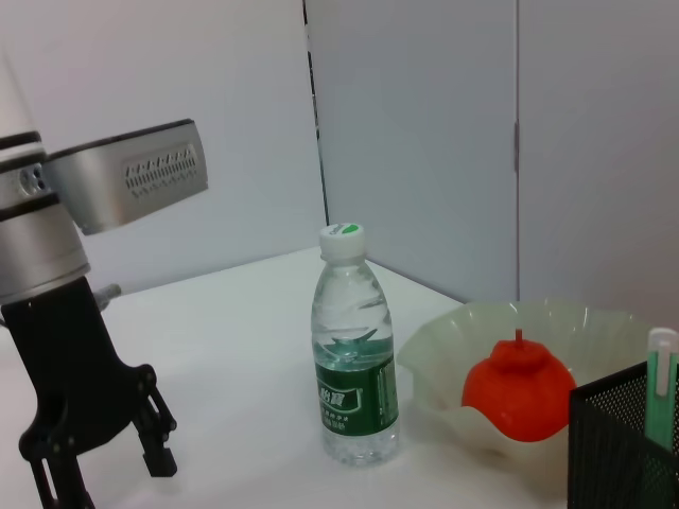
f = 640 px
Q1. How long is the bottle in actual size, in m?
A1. 0.182 metres

